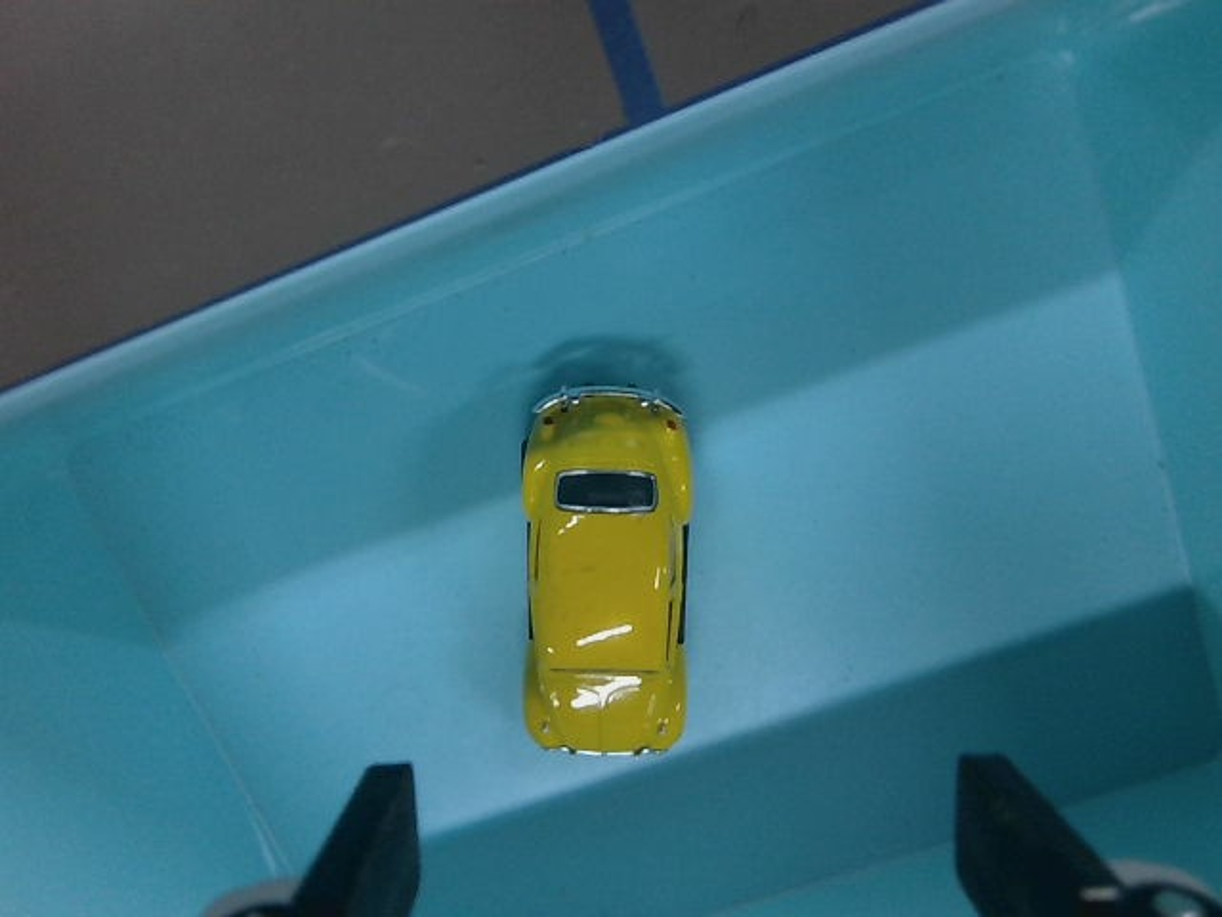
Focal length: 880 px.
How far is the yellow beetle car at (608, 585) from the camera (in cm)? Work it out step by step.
Actual size ≈ 10.0 cm
Opposite edges: (608, 386), (608, 753)
Size in the image = 753 - 386 = 367 px
Distance = focal length * actual size / size in the image = 880 * 10.0 / 367 = 24.0 cm
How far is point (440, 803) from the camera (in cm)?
28.2
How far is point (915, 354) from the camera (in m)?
0.240
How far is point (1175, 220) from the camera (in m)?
0.208
